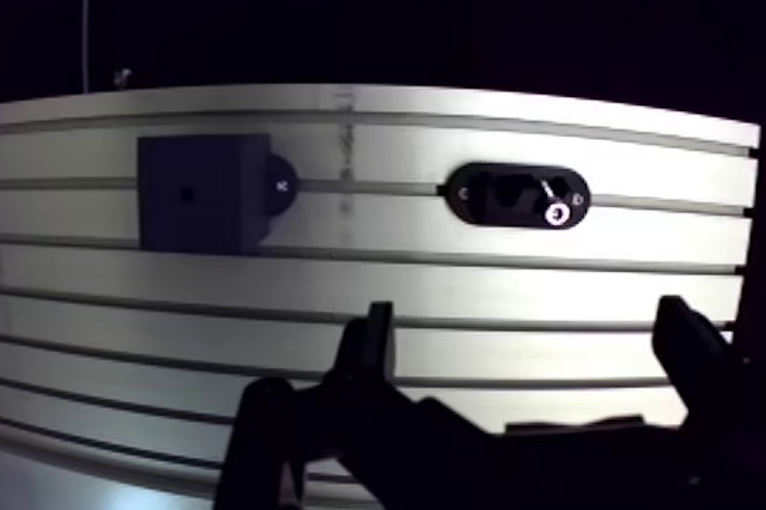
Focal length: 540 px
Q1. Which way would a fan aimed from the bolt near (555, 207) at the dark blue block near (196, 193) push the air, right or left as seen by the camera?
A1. left

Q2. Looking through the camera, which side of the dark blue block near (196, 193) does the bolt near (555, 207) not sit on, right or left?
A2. left

